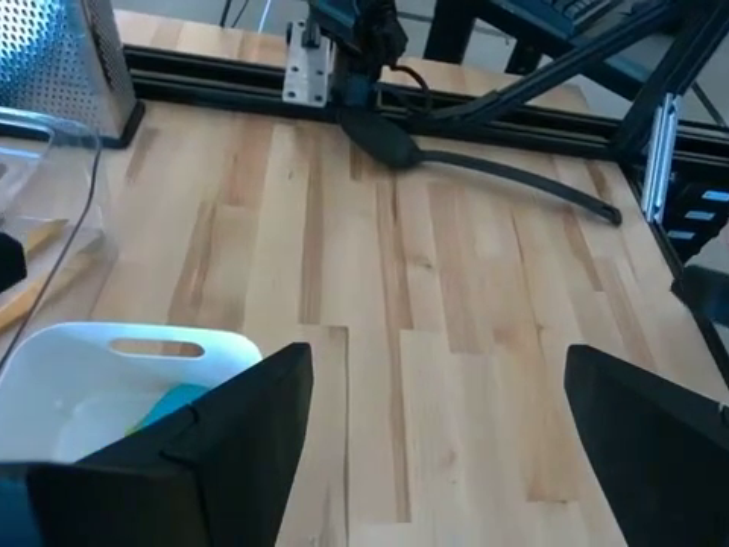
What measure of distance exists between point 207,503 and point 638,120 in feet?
2.243

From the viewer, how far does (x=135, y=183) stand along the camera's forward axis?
0.484 meters

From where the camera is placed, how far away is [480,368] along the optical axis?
1.362 ft

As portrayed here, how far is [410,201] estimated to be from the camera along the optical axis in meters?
0.528

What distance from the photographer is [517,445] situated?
0.377 m

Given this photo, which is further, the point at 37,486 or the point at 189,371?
the point at 189,371

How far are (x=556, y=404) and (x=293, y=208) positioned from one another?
0.305 metres

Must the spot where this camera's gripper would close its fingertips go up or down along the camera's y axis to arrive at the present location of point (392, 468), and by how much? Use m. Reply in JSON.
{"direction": "down", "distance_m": 0.121}

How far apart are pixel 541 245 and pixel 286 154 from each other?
0.961 ft

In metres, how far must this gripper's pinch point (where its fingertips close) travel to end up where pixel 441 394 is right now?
0.301

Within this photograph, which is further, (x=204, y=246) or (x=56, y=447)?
(x=204, y=246)

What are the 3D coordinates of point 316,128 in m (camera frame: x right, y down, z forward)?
(-0.054, -0.168, 0.575)

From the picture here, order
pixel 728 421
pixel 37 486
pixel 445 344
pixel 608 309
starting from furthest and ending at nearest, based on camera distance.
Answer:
1. pixel 608 309
2. pixel 445 344
3. pixel 728 421
4. pixel 37 486

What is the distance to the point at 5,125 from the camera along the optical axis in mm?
489

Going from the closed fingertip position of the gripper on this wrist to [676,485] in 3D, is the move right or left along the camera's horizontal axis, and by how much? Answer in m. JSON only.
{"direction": "right", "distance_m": 0.028}

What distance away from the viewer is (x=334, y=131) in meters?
0.579

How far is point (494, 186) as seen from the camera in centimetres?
56.6

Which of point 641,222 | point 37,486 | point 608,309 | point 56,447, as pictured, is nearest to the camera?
point 37,486

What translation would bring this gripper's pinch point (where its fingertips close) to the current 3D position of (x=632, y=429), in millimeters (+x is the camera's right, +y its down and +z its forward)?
(28, 6, -30)

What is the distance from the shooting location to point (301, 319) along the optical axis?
1.376 ft

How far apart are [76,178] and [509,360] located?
1.419ft

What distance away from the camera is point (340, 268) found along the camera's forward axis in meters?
0.459

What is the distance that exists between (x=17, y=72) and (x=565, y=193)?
1.824 ft

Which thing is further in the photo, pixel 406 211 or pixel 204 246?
pixel 406 211

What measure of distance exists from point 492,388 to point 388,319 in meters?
0.106

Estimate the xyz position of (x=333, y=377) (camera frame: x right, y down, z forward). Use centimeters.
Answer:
(-2.4, 8.2, 39.1)

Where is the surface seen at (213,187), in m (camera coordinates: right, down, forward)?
(-0.148, -0.085, 0.496)
